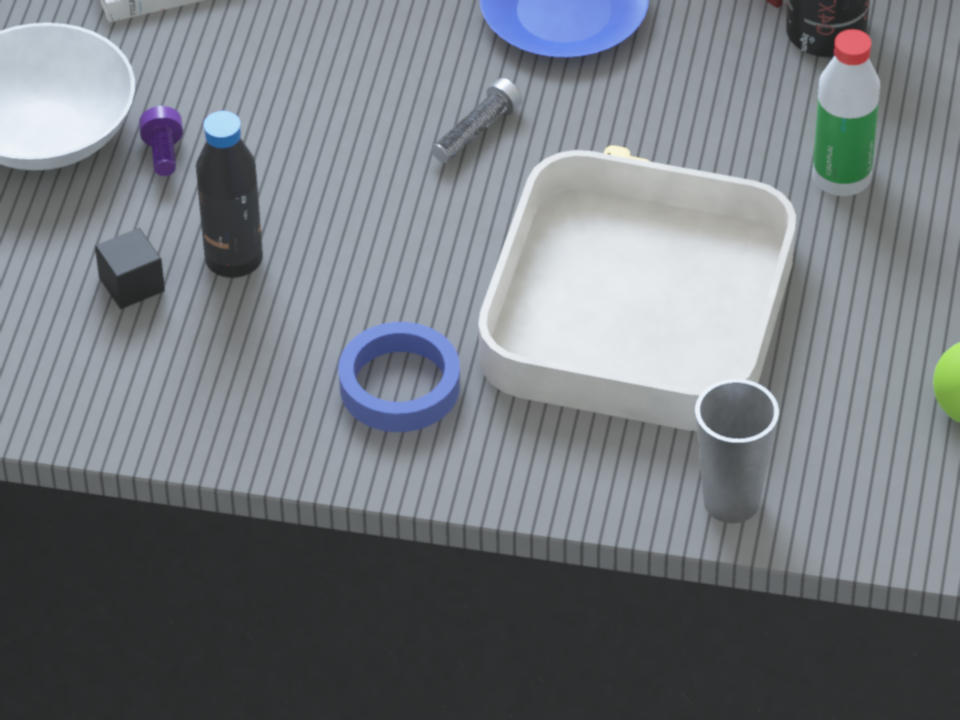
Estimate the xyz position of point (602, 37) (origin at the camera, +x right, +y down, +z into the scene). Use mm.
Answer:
(110, -290, 3455)

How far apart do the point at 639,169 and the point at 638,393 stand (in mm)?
249

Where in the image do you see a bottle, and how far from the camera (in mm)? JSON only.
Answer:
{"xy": [846, 118], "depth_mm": 3265}

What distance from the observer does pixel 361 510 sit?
3113mm

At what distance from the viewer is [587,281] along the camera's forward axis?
3.270 m

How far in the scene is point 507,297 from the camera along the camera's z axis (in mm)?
3259

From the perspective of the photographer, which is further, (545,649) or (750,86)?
(545,649)

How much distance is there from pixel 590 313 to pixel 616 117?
23.7 cm

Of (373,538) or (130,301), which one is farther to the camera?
(373,538)

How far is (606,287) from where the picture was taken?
10.714 feet

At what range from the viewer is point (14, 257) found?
10.830 ft

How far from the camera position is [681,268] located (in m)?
3.279

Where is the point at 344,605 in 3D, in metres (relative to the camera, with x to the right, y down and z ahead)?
(-0.144, 0.261, 4.085)

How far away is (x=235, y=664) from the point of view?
403.6cm

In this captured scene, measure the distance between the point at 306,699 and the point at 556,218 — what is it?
2.856ft

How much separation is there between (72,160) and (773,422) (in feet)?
2.286

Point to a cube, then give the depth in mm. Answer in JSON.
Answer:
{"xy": [130, 268], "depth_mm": 3233}

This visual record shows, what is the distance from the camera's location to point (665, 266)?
3.281 m
